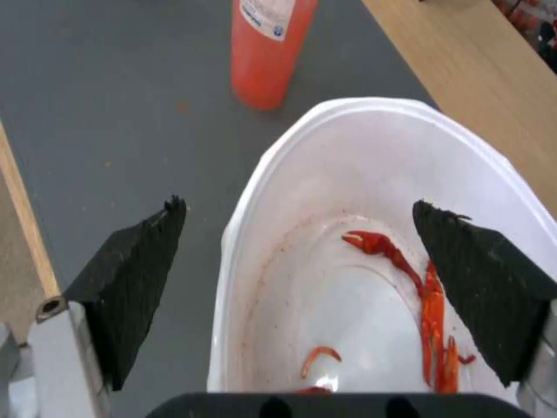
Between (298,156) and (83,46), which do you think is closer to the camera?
(298,156)

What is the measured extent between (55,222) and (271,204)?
0.16m

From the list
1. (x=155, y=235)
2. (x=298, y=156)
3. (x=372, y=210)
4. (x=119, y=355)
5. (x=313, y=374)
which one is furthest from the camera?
(x=372, y=210)

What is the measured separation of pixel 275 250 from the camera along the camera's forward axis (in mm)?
232

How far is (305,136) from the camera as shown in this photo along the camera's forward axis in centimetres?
16.7

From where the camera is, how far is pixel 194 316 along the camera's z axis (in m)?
0.20

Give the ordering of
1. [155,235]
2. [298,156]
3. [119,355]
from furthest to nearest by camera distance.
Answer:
[298,156] > [155,235] > [119,355]

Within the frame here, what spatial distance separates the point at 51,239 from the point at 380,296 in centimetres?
25.6

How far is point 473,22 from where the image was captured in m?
0.43

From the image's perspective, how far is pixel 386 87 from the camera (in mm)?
331

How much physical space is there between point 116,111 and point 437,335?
1.009ft

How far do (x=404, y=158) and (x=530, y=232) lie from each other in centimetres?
8.9

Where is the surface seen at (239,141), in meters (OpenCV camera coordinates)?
(-0.036, -0.046, 0.260)

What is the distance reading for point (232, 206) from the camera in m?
0.24

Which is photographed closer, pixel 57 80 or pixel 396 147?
pixel 396 147

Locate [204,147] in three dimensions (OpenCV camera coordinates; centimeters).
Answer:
(-6.6, -4.1, 25.0)

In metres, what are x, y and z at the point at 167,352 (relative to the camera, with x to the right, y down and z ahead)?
(-0.077, 0.073, 0.192)

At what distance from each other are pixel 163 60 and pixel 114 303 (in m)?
0.24

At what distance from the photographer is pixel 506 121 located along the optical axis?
36.6cm

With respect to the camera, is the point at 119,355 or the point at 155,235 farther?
the point at 155,235

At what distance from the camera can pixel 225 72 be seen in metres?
0.28

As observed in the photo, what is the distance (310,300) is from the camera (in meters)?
0.23
